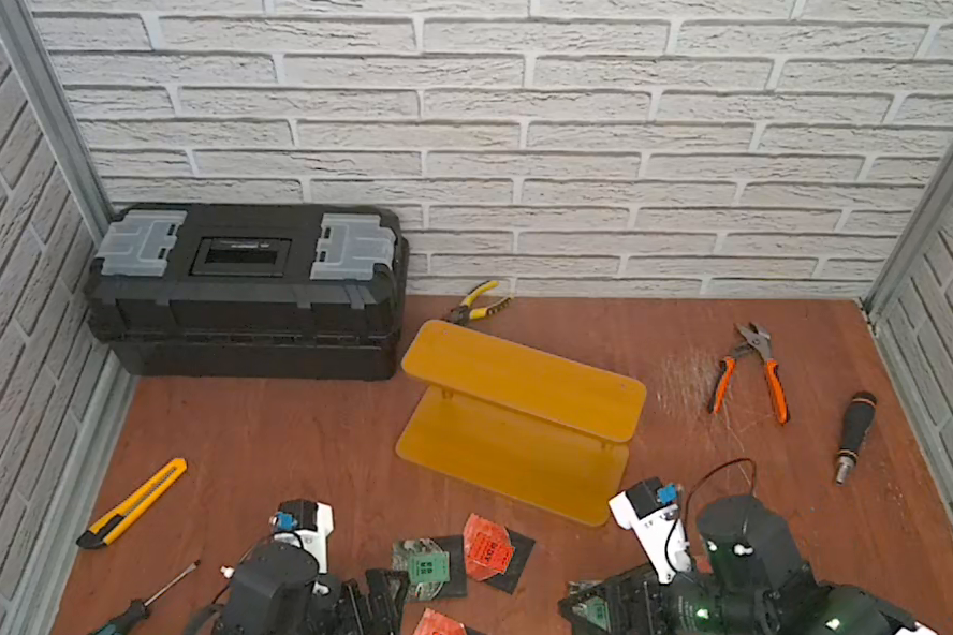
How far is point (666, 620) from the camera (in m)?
0.690
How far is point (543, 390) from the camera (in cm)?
94.1
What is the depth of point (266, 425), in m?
1.087
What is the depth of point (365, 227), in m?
1.070
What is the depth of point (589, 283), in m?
1.251
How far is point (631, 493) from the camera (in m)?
0.730
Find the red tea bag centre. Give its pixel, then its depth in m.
(488, 544), 0.963 m
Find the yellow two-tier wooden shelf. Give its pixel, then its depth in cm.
(500, 415), 94.2 cm
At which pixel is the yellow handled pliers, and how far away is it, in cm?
(465, 311), 121.2 cm
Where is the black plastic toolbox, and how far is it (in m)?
(205, 288), 1.007 m
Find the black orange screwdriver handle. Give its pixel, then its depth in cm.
(860, 414), 107.8 cm
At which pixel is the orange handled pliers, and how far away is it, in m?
(753, 340), 1.167 m
